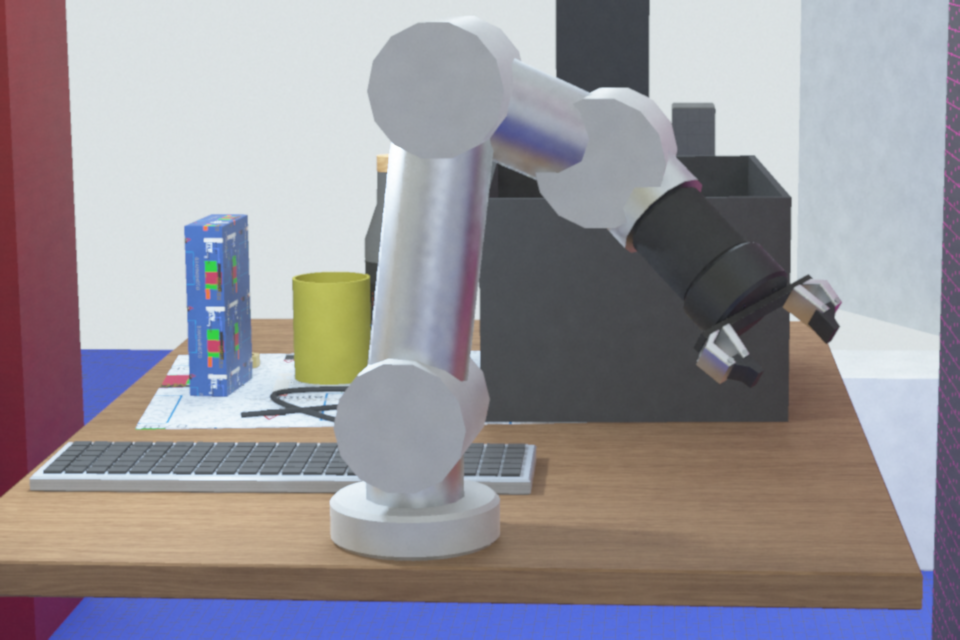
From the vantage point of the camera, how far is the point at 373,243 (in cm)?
238.5

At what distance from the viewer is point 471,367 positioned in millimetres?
1726

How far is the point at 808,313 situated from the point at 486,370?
0.504 metres

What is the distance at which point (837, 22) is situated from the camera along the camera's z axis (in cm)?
744.7

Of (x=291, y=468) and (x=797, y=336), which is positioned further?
(x=797, y=336)

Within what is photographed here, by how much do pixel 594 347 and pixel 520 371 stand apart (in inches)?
2.98

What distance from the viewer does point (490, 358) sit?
6.912 feet

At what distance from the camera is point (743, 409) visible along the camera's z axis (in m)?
2.107

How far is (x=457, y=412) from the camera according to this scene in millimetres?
1638

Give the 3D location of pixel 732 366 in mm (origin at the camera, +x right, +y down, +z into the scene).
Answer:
(188, 35, 1613)

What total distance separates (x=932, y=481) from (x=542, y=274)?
99.92 inches

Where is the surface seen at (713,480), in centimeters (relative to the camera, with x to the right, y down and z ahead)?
(20.4, 14.0, 189.1)

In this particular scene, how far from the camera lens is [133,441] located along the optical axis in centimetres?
206.0

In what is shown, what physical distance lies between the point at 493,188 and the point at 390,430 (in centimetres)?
69.0

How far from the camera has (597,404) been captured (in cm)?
211.1

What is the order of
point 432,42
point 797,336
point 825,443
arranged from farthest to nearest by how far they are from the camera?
point 797,336, point 825,443, point 432,42

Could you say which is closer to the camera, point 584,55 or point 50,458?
point 50,458

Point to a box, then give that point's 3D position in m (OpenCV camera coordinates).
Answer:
(218, 304), at (-0.270, -0.016, 2.231)
